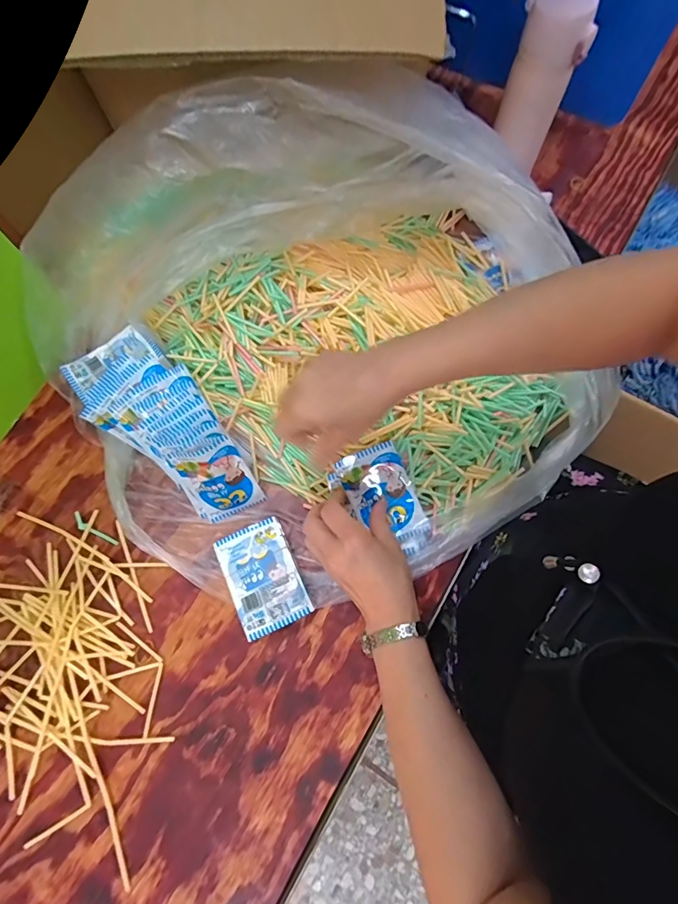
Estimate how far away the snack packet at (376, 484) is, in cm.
46.5
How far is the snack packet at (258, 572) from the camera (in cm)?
45.1
